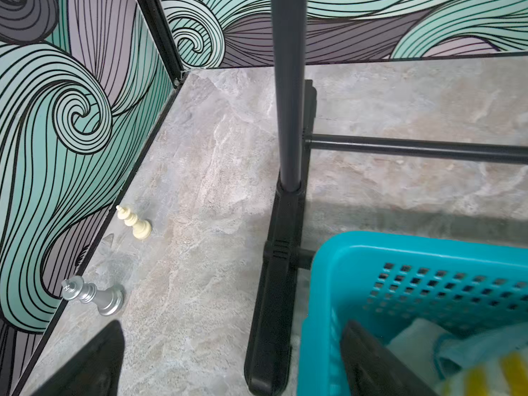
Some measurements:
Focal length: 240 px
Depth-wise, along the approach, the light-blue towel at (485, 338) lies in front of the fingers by 42 mm.
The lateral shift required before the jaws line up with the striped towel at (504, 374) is 134 mm to the right.
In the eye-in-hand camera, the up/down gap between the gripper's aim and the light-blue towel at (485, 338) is 71 mm down.
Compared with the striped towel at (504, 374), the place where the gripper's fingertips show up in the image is higher.
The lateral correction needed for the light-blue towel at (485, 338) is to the right.
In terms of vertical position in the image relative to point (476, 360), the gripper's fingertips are further up.
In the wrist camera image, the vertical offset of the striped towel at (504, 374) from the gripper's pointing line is 39 mm down.
